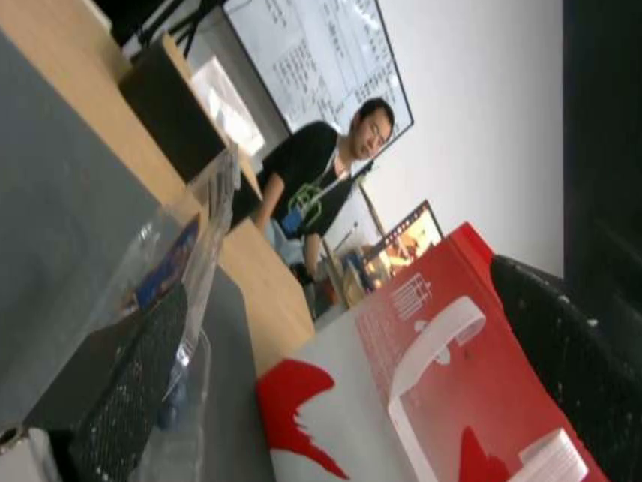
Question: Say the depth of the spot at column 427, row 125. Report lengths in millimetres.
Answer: Approximately 3052 mm

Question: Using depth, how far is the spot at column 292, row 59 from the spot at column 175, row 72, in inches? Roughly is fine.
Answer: Approximately 82 in

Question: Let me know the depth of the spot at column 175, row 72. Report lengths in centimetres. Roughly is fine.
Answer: Approximately 48 cm

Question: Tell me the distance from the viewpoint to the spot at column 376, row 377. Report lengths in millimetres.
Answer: Approximately 367 mm

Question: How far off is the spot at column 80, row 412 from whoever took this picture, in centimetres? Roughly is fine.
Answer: Approximately 6 cm

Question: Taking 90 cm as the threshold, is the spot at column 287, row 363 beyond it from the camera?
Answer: No

